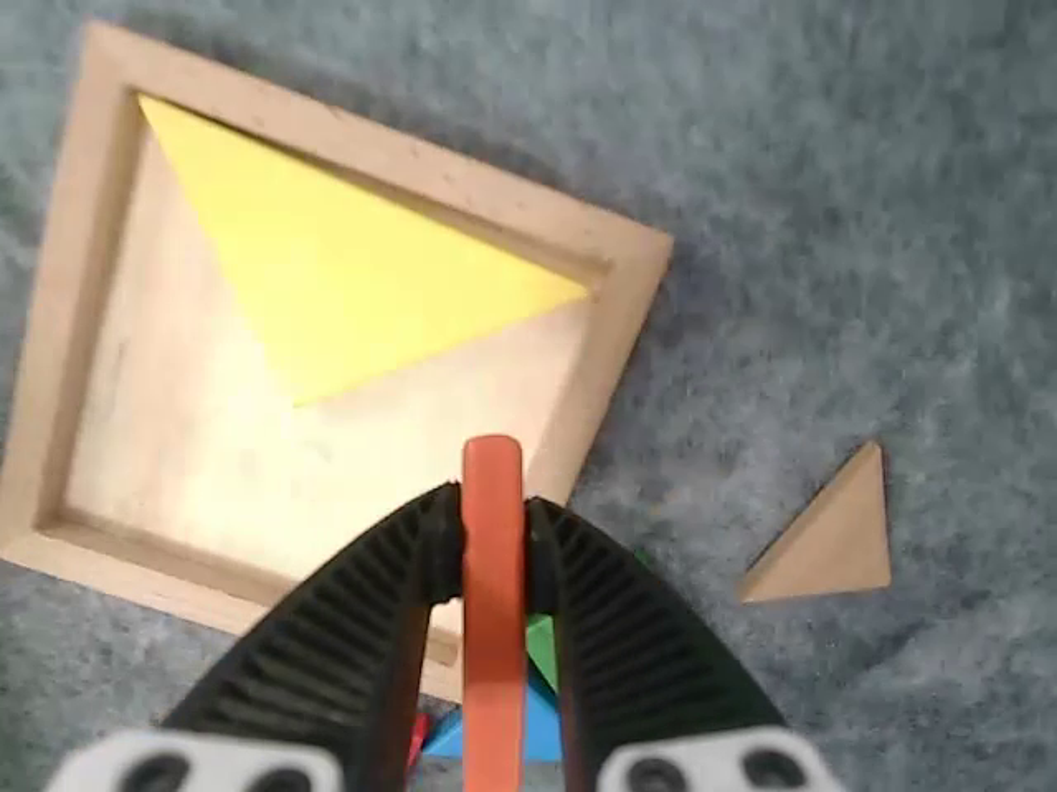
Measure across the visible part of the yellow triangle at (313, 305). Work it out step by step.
Real size ≈ 4.5 cm
Opposite edges: (281, 377), (366, 189)
Size in the image = √((366 - 281)² + (377 - 189)²) = 206 px
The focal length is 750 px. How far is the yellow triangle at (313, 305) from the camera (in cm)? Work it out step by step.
Distance from the camera = focal length × real size / size in the image = 750 × 4.5 / 206 = 16.4 cm
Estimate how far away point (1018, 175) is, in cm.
15.3
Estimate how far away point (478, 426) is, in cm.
17.1
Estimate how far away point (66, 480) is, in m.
0.179
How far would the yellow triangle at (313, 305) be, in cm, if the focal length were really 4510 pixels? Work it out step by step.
Distance from the camera = focal length × real size / size in the image = 4510 × 4.5 / 206 = 98.5 cm
